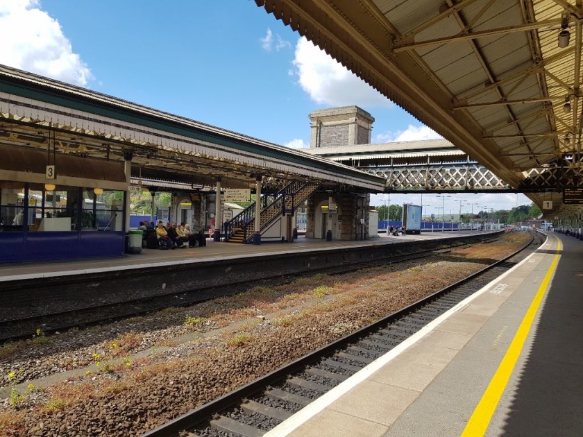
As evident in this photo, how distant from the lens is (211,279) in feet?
43.6

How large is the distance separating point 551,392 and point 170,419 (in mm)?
4352

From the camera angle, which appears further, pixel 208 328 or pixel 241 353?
pixel 208 328

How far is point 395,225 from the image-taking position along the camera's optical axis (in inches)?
2795

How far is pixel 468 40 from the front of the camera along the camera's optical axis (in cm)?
768

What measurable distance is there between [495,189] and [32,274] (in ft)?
98.6

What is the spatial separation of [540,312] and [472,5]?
6.61 m

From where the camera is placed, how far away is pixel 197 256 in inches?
564

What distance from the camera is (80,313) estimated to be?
329 inches

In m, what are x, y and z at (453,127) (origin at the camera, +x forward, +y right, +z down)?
(12.22, 5.16, -2.90)

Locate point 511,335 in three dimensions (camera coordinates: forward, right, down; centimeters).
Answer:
(681, 391, 207)

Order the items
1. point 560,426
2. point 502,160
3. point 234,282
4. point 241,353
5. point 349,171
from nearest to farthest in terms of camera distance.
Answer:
point 560,426 → point 241,353 → point 234,282 → point 502,160 → point 349,171

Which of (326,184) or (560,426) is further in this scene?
(326,184)

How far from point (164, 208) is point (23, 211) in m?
37.4

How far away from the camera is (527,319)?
7961mm

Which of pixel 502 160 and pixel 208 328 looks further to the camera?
pixel 502 160

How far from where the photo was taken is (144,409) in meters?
4.09

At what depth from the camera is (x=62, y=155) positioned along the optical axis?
11562 millimetres

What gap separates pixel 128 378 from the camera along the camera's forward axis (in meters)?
4.92

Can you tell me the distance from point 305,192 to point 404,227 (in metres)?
26.2

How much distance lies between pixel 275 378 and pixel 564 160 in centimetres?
2310

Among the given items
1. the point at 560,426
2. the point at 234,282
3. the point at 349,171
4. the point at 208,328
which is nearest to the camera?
the point at 560,426

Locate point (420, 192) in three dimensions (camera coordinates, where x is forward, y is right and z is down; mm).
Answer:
(31922, 10761, -2164)
